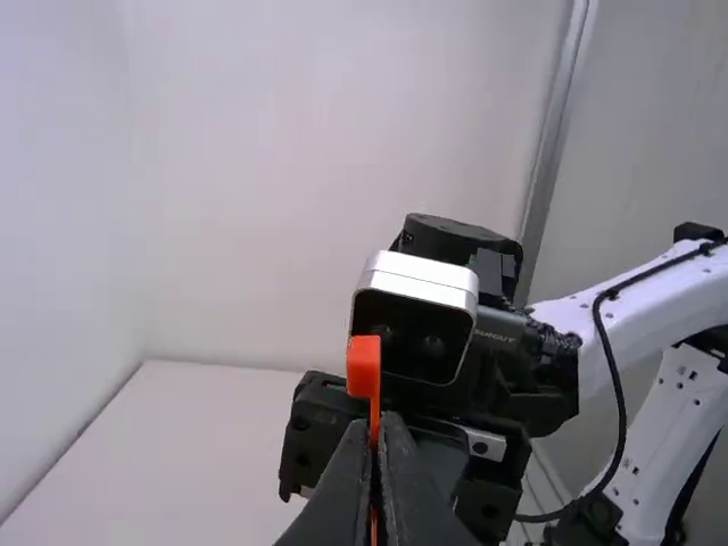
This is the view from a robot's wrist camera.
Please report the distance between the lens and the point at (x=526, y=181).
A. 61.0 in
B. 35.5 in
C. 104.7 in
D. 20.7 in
B.
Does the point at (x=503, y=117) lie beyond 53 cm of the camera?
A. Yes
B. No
A.
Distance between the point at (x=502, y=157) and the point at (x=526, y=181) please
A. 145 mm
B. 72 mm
B.
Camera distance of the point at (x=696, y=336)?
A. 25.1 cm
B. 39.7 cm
B.
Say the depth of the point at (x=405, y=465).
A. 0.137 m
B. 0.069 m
B.
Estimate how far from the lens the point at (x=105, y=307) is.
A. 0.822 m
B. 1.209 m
A.
